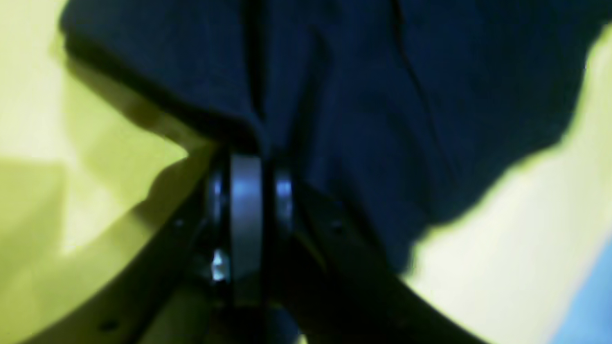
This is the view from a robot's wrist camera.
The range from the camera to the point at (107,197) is 4.0 inches.
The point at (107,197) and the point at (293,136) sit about 2.7 inches from each other.
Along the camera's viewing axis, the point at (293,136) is 5.6 inches out.
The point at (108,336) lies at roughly 1.9 inches from the camera.
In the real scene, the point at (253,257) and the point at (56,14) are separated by 3.1 inches, point to point.
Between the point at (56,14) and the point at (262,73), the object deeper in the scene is the point at (262,73).
